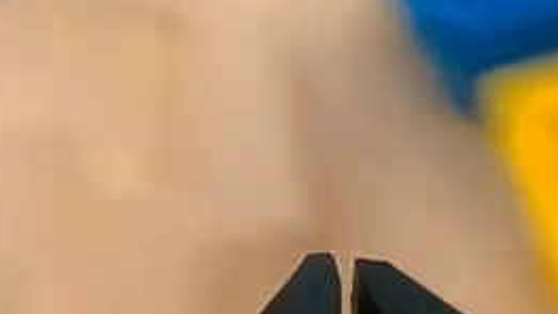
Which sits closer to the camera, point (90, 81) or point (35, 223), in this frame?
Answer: Point (35, 223)
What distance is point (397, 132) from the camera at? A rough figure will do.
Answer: 30 centimetres
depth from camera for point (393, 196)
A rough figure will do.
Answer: 28 centimetres
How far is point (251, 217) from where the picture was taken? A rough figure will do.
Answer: 28 centimetres
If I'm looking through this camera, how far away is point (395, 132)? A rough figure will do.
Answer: 30 centimetres
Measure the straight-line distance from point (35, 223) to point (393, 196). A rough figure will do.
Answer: 16 centimetres
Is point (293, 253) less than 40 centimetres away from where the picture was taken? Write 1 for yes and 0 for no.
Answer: 1
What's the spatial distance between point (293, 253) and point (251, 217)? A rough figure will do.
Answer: 3 centimetres
